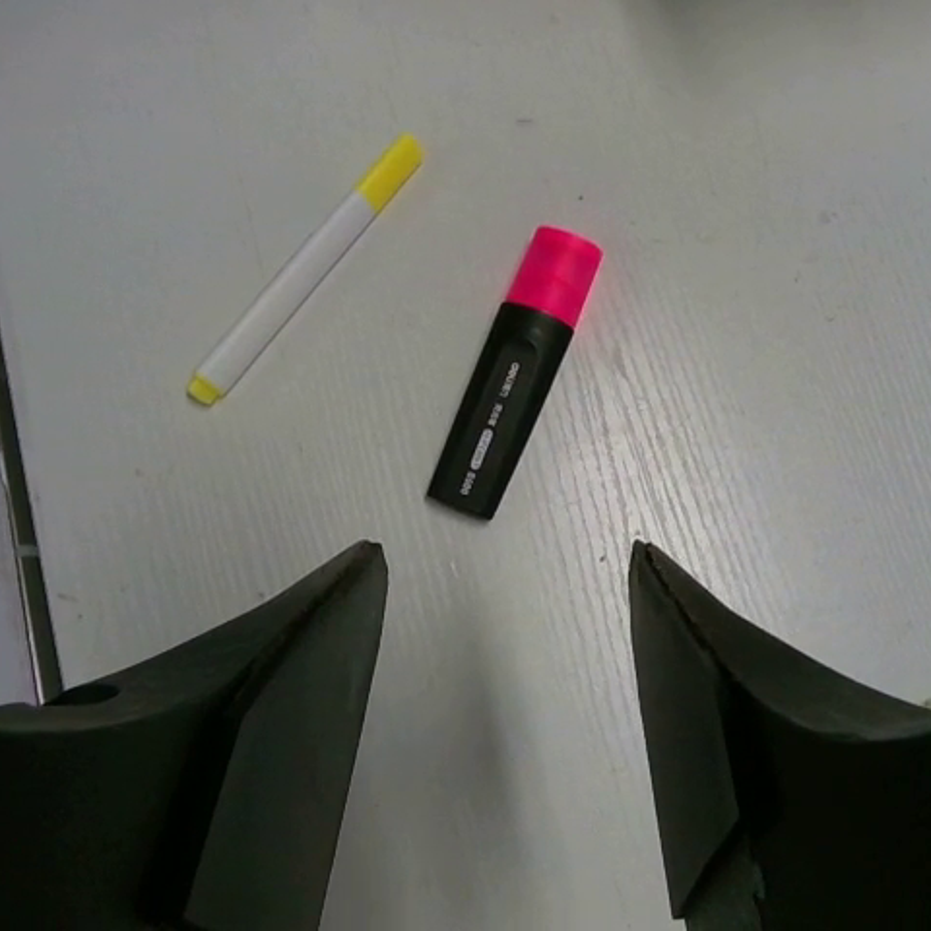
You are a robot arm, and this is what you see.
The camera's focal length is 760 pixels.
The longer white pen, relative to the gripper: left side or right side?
left
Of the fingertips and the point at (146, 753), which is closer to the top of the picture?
The fingertips.
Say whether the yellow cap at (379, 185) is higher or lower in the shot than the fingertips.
Higher.
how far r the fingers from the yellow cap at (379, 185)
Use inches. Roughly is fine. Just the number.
7
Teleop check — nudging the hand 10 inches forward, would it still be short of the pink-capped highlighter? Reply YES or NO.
NO.
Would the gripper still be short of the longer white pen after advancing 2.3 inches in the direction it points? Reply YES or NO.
YES.
